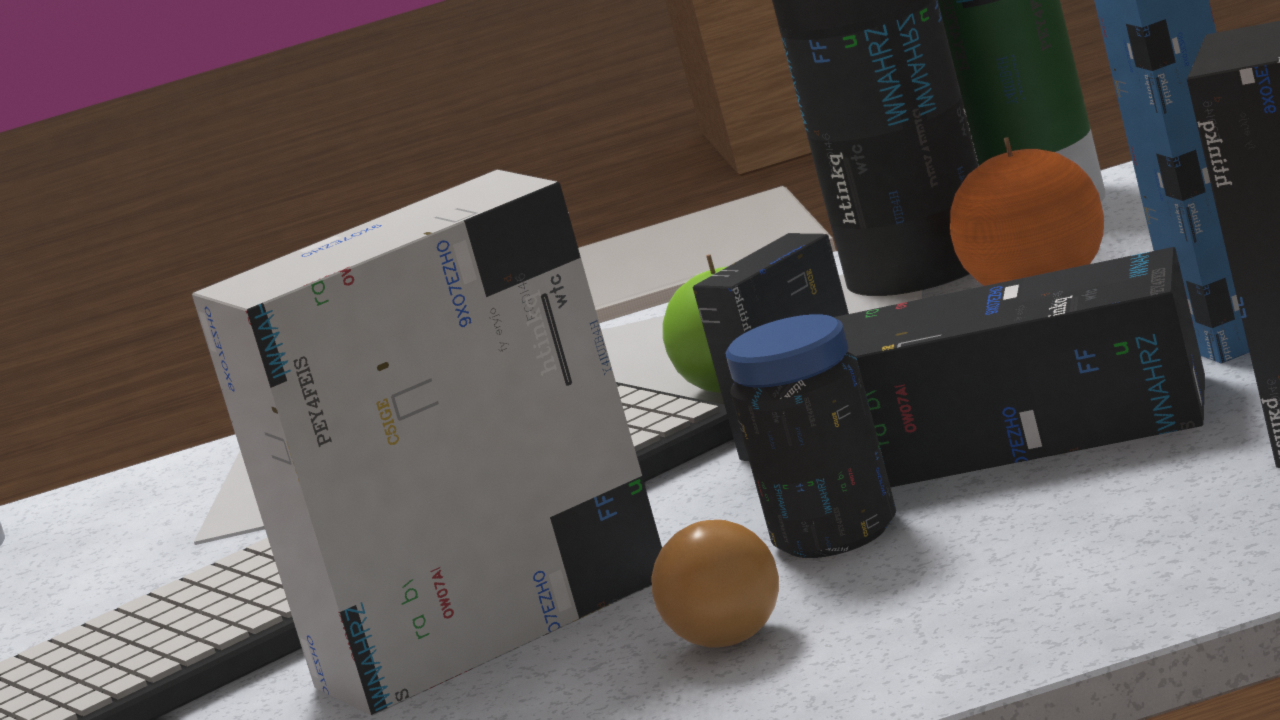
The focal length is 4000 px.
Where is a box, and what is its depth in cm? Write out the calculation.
Location: (433, 437)
Opposite edges: (370, 221), (505, 653)
Size in the image = √((505 − 370)² + (653 − 221)²) = 453 px
Real size ≈ 20.8 cm
Distance = focal length × real size / size in the image = 4000 × 20.8 / 453 = 183.7 cm
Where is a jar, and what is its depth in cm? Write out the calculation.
Location: (809, 436)
Opposite edges: (778, 320), (840, 553)
Size in the image = √((840 − 778)² + (553 − 320)²) = 241 px
Real size ≈ 11.2 cm
Distance = focal length × real size / size in the image = 4000 × 11.2 / 241 = 185.9 cm
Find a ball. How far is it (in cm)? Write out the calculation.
Location: (715, 583)
Opposite edges: (715, 520), (715, 647)
Size in the image = 647 − 520 = 127 px
Real size ≈ 5.6 cm
Distance = focal length × real size / size in the image = 4000 × 5.6 / 127 = 176.4 cm
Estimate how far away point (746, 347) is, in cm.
184.5
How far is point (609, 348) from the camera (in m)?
2.251
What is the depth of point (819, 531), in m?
1.845
